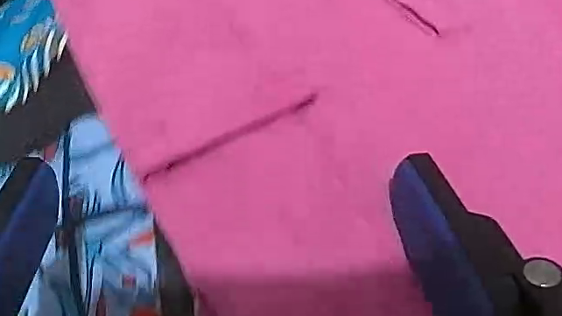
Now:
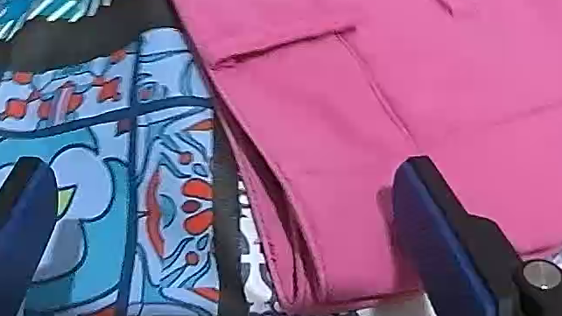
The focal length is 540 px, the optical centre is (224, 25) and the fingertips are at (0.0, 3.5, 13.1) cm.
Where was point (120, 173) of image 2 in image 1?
[67, 297]
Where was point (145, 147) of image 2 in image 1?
[86, 267]
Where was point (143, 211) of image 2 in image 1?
out of view
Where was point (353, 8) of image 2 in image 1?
[311, 63]
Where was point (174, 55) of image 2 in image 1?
[103, 152]
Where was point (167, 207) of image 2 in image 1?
out of view
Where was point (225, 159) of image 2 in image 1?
[173, 280]
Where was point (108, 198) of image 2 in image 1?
out of view
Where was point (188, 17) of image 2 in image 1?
[108, 113]
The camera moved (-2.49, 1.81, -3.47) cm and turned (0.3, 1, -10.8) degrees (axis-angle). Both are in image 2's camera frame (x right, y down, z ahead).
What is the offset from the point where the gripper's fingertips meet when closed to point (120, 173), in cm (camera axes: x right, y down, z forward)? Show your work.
Match in image 1: (67, 297)
Lens distortion: too large to triangulate
Depth by eye ~ 15.8 cm
Right of the camera ~ -3.2 cm
Down from the camera ~ 4.5 cm
Offset = (right, down, depth) - fingertips = (-3.2, 4.5, 15.8) - (0.0, 3.5, 13.1) = (-3.2, 1.0, 2.7) cm
Between the fingers? no
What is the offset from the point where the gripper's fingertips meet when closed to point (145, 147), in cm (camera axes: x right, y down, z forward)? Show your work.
Match in image 1: (86, 267)
Lens distortion: too large to triangulate
Depth by eye ~ 15.9 cm
Right of the camera = (x - centre x) * depth / focal length = (145 - 224) * 15.9 / 540 = -2.3 cm
Down from the camera = (y - centre y) * depth / focal length = (147 - 25) * 15.9 / 540 = 3.6 cm
Offset = (right, down, depth) - fingertips = (-2.3, 3.6, 15.9) - (0.0, 3.5, 13.1) = (-2.3, 0.1, 2.8) cm
Between the fingers? no
